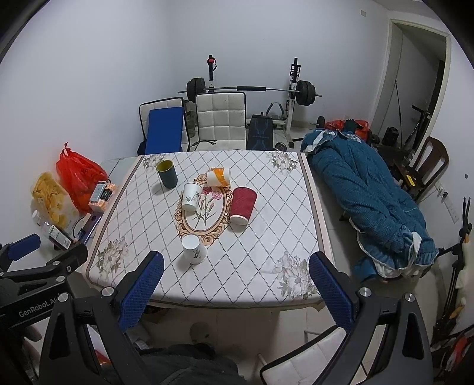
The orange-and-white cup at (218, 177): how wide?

approximately 9.3 cm

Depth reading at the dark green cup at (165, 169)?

approximately 71.1 cm

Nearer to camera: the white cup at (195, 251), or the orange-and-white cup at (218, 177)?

the white cup

